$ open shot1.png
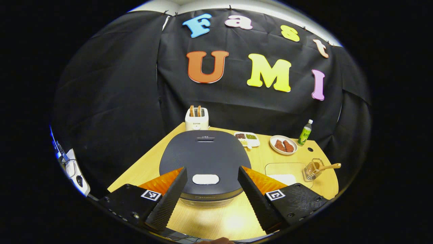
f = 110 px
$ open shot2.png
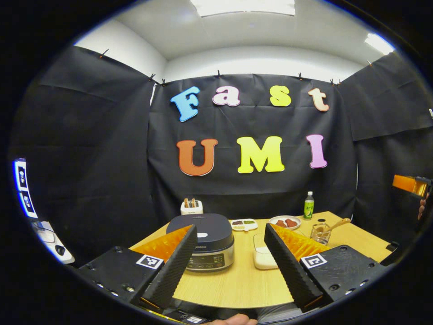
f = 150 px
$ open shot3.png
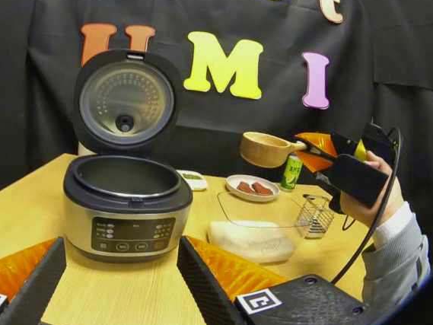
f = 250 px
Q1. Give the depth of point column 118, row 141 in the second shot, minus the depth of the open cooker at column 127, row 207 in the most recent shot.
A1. 0.527 m

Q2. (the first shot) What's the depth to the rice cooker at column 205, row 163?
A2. Approximately 0.201 m

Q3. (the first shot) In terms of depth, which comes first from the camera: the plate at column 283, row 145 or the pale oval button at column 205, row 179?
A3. The pale oval button

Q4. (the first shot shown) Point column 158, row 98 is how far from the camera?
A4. Approximately 0.788 m

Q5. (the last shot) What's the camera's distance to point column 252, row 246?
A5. Approximately 0.457 m

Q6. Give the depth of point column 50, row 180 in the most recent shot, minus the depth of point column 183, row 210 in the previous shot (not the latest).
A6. -0.146 m

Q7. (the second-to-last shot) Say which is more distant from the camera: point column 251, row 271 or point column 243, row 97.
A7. Point column 243, row 97

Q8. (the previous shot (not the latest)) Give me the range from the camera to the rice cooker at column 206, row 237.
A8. Approximately 0.332 m

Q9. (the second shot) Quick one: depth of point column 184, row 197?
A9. Approximately 1.023 m

